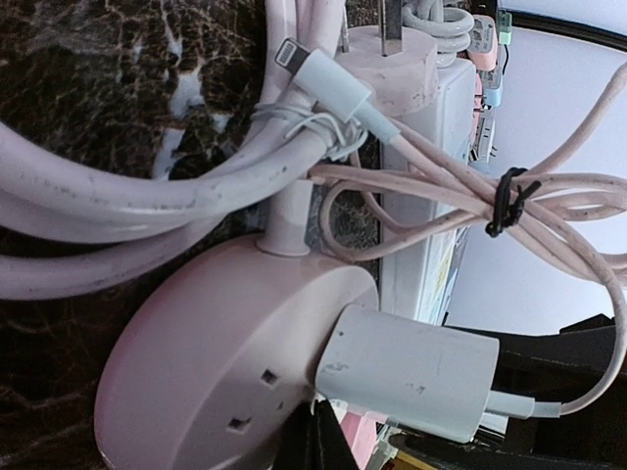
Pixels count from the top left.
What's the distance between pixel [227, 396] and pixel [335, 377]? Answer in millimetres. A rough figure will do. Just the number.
30
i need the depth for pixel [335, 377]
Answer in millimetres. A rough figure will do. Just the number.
77
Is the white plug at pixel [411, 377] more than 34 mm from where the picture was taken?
yes
